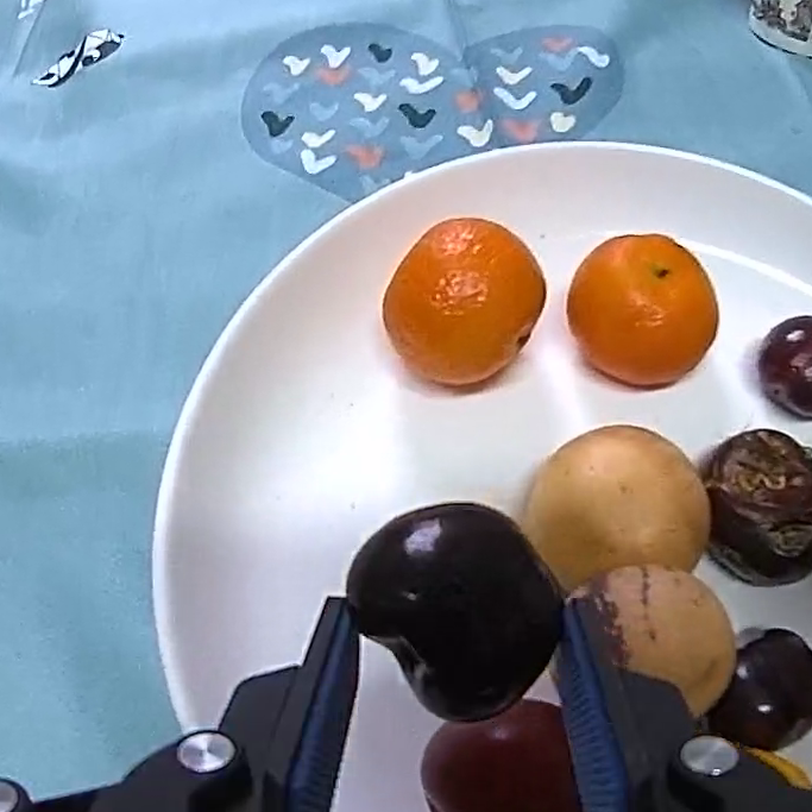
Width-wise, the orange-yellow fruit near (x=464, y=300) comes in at 39 mm.
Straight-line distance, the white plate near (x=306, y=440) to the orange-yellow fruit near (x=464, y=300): 58 mm.
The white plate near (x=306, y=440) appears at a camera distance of 197 mm.
